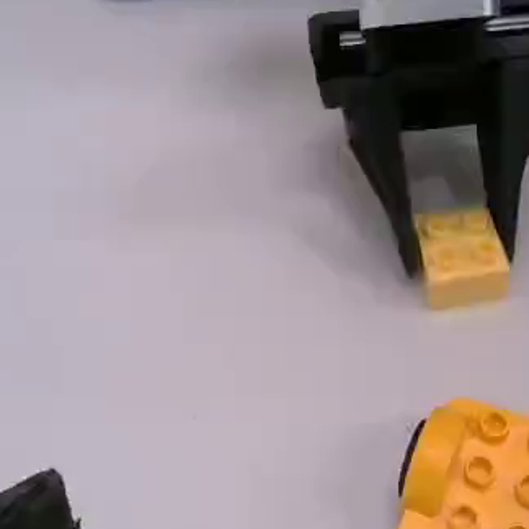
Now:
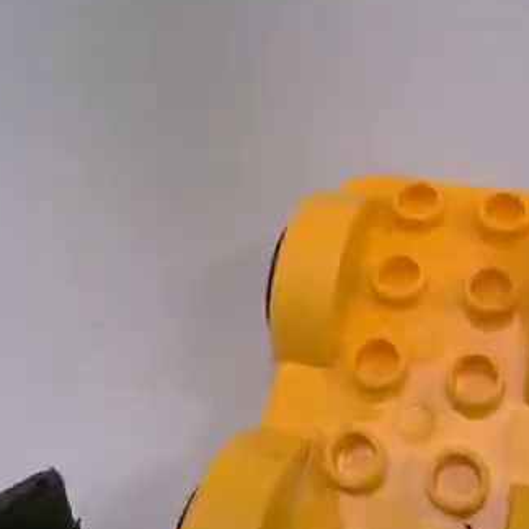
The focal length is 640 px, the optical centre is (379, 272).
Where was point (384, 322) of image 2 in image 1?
[469, 496]
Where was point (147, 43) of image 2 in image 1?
[317, 260]
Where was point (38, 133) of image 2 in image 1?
[240, 313]
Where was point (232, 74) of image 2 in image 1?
[373, 295]
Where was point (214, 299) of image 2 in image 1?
[353, 454]
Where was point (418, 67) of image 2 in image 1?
[498, 314]
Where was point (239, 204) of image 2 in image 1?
[373, 391]
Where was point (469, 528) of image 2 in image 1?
out of view
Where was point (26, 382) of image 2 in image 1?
[230, 489]
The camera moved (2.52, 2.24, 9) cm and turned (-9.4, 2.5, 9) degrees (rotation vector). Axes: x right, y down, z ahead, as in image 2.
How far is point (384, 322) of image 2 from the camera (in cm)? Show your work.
Match in image 1: (469, 496)
Lens distortion: small
Corrected for the turn = (469, 496) rotated by (9.4, -2.5, -9) degrees = (462, 369)
Shift in x = 462 - 384 = 78 px
Pixels from centre = 462 - 379 = 83 px
Depth = (focal length * move right - pixels from centre * move ahead) / shift = (640 * 2.52 - 83 * 9) / 78 = (1612.8 - 747) / 78 = 865.8 / 78 = 11.1 cm
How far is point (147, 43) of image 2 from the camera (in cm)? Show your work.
Match in image 1: (317, 260)
Lens distortion: small
Corrected for the turn = (317, 260) rotated by (9.4, -2.5, -9) degrees = (278, 166)
Shift in x = 278 - 147 = 131 px
Pixels from centre = 278 - 379 = -101 px
Depth = (focal length * move right - pixels from centre * move ahead) / shift = (640 * 2.52 - (-101) * 9) / 131 = (1612.8 - (-909)) / 131 = 2521.8 / 131 = 19.3 cm
